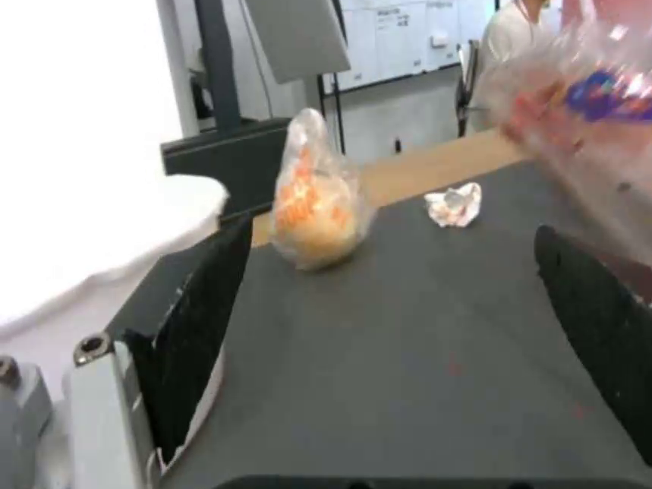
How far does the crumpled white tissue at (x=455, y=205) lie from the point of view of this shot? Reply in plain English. Looking through the camera, the crumpled white tissue at (x=455, y=205) is about 38.1 cm away.
